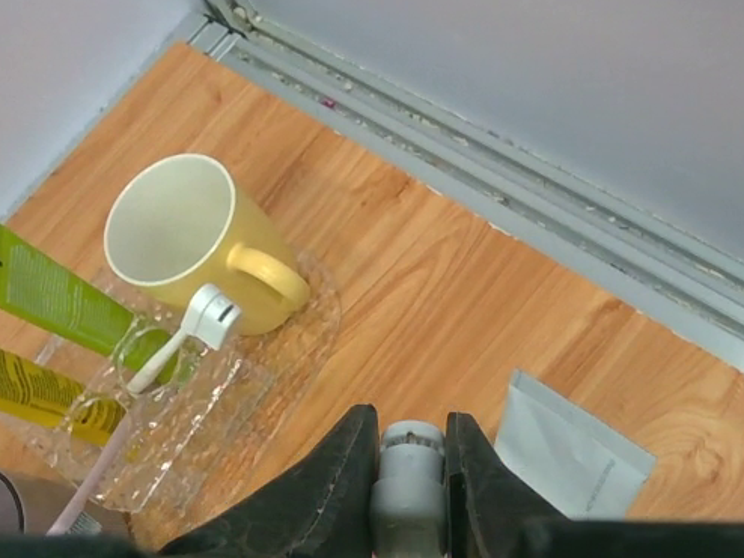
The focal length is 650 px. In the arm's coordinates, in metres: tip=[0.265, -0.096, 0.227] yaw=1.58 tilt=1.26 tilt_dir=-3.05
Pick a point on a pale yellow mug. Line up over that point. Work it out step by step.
Pale yellow mug: pixel (189, 235)
Spot straight below the gripper: (534, 522)
Gap right in the image ≈ -0.188 m
Gap up in the image ≈ 0.162 m
Image right, in the arm's axes = (cos(yaw), sin(yaw)) = (cos(1.58), sin(1.58)) = (-0.009, 1.000)
Image up, in the arm's axes = (-sin(yaw), cos(yaw)) = (-1.000, -0.009)
Move = gap right × image right + gap up × image up = -0.188 × (-0.009, 1.000) + 0.162 × (-1.000, -0.009) = (-0.160, -0.189) m
New position = tip + move = (0.265, -0.096) + (-0.160, -0.189) = (0.105, -0.285) m
Length of the move = √((-0.160)² + (-0.189)²) = 0.248 m
Already lined up (within 0.02 m)? 0.248 ≥ 0.02, so no
